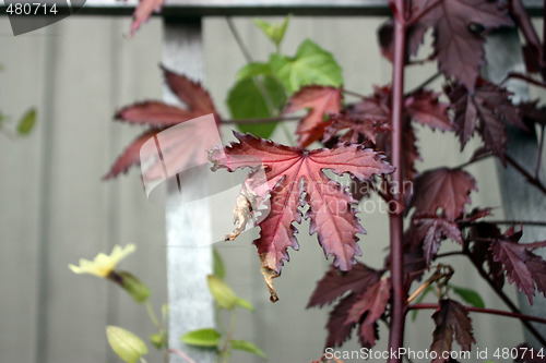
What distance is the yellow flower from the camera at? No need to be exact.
The camera is 554 mm from the yellow flower.
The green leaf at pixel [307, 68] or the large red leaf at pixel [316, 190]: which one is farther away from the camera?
The green leaf is the more distant one.
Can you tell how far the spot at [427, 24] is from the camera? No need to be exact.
The spot at [427, 24] sits about 543 mm away.
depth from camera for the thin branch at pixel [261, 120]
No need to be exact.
About 579 mm from the camera.
